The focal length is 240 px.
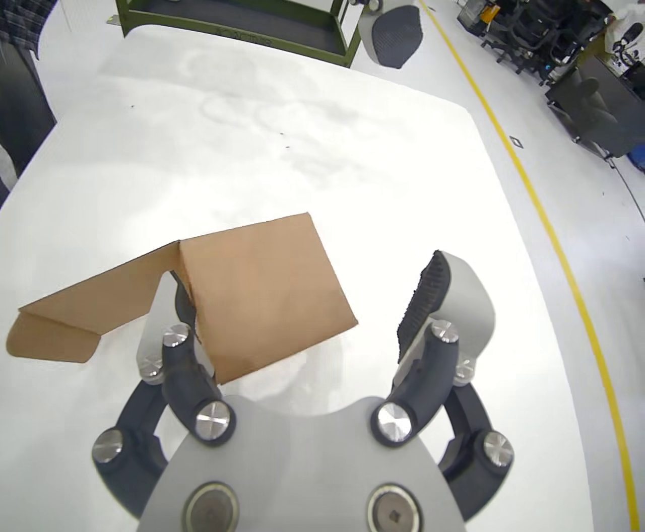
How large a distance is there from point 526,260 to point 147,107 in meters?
0.53

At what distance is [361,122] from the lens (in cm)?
35.3

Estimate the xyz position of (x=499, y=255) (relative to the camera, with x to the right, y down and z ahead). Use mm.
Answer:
(247, 0, 307)

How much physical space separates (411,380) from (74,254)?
0.26 meters

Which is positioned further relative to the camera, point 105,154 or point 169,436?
point 105,154

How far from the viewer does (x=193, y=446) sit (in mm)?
53

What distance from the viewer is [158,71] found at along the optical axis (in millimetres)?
304

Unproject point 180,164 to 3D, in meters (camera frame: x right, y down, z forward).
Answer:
(-0.141, -0.097, 0.252)

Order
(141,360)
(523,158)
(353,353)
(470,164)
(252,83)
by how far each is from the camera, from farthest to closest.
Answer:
(523,158) > (470,164) > (252,83) > (353,353) > (141,360)

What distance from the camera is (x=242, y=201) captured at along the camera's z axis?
0.25 m

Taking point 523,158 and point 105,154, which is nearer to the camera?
point 105,154

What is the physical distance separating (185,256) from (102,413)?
0.13 m

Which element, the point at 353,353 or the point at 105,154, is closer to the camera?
the point at 353,353

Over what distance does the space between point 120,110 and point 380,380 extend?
39.9 centimetres

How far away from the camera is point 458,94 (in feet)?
7.34

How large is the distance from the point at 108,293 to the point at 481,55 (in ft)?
15.39

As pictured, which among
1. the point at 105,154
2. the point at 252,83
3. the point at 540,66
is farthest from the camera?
the point at 540,66

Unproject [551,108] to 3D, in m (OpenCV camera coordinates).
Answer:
(3.350, -2.075, 3.026)

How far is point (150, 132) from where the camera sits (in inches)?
10.25

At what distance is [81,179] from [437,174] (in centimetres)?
42.4

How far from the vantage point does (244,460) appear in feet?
0.17

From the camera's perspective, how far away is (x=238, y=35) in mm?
654

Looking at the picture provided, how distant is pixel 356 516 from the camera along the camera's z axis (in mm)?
43
